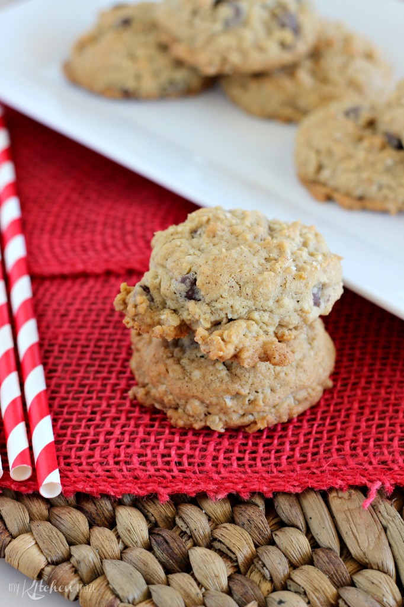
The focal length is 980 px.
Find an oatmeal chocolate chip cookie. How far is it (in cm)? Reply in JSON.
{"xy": [233, 285], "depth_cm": 27.3}
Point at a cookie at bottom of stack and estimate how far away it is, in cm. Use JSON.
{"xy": [230, 381], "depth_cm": 28.8}
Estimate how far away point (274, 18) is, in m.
0.393
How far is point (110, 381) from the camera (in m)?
0.316
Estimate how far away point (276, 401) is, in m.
0.294
